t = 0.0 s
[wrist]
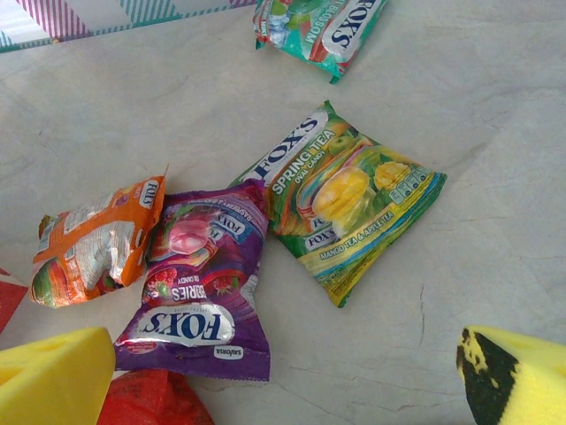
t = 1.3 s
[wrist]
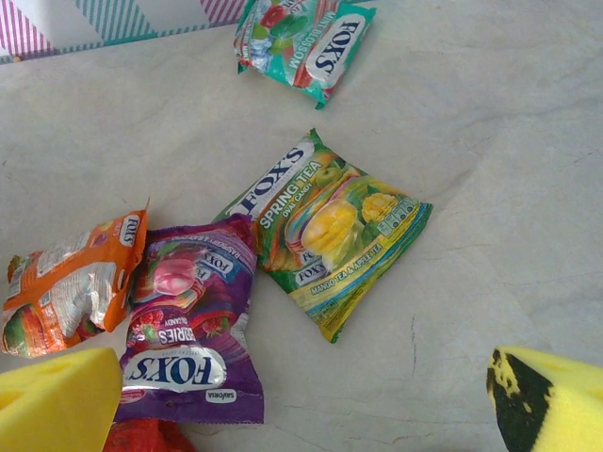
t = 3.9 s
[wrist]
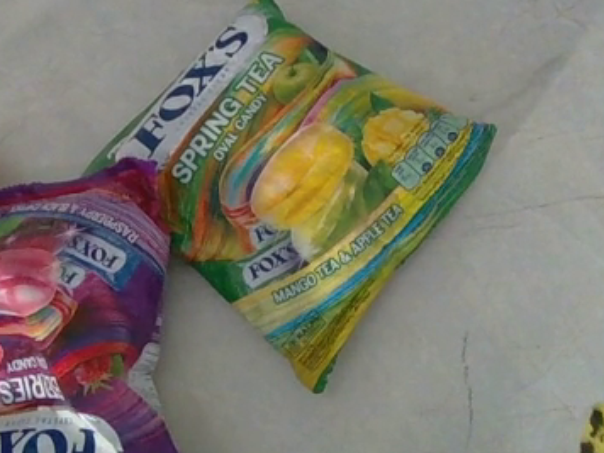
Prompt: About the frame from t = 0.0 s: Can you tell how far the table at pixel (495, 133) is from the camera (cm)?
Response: 30.1 cm.

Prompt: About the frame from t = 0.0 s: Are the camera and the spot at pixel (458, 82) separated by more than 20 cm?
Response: Yes.

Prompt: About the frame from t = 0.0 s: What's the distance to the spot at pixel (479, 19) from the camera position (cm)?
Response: 35.5 cm.

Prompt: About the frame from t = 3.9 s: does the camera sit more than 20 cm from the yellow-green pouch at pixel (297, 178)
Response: Yes.

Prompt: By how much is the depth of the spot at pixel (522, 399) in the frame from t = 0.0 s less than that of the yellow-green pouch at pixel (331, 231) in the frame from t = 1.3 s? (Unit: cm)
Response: 22.6 cm.

